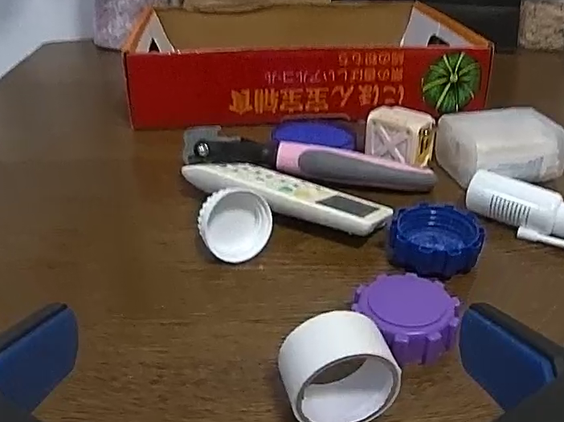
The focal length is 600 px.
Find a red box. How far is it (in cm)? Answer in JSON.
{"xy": [262, 65], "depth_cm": 49.9}
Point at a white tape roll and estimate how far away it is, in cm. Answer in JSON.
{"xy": [333, 340], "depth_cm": 21.7}
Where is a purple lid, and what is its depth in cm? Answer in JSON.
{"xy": [414, 311], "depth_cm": 26.7}
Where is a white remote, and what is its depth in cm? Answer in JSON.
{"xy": [288, 195], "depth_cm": 35.6}
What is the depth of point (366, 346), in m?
0.214
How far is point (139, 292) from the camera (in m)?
0.309
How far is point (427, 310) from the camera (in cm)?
26.7
